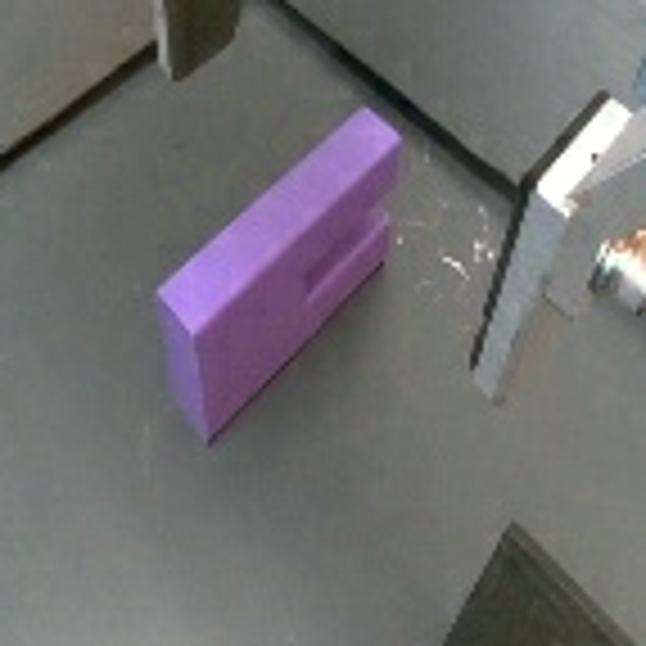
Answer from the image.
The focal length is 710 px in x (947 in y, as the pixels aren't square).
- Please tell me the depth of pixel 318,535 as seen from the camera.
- It's 24.7 centimeters away.
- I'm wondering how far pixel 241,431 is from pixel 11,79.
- ~17.0 centimeters
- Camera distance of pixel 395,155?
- Somewhere near 26.7 centimeters.
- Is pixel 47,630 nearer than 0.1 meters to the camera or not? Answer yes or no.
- no
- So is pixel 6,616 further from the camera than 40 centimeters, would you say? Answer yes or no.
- no
